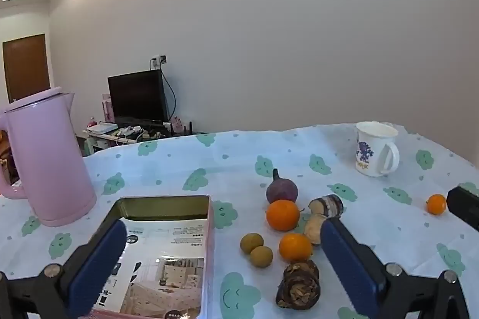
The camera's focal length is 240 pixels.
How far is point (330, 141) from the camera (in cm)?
51.3
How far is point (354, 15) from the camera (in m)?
1.002
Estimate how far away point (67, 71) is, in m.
2.817
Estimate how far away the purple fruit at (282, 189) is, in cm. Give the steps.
Physical size ≈ 4.6 cm
Edges: (269, 185), (298, 194)
Size in pixels = √((298 − 269)² + (194 − 185)²) = 30 px
Depth = focal length × physical size / size in pixels = 240 × 4.6 / 30 = 36.8 cm
